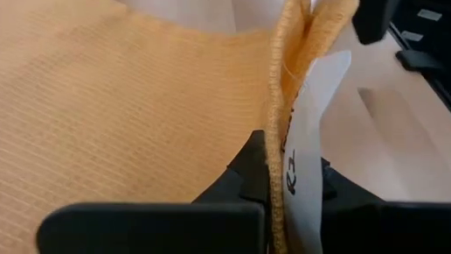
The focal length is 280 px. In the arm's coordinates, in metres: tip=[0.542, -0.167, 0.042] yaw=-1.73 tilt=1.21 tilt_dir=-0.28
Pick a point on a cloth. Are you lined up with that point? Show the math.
Cloth: at (115, 101)
Where the gripper would land, going straight down: (234, 206)
Offset right in the picture ~ -0.072 m
Offset up in the picture ~ 0.050 m
Picture right, in the arm's axes = (cos(yaw), sin(yaw)) = (cos(-1.73), sin(-1.73)) = (-0.159, -0.987)
Picture up, in the arm's axes = (-sin(yaw), cos(yaw)) = (0.987, -0.159)
Move = offset right * picture right + offset up * picture up = -0.072 * (-0.159, -0.987) + 0.050 * (0.987, -0.159) = (0.061, 0.063) m
Target = tip + move = (0.542, -0.167) + (0.061, 0.063) = (0.603, -0.104) m
Distance to move = sqrt(0.061**2 + 0.063**2) = 0.088 m
Lined up (within 0.02 m)? 0.088 >= 0.02, so no
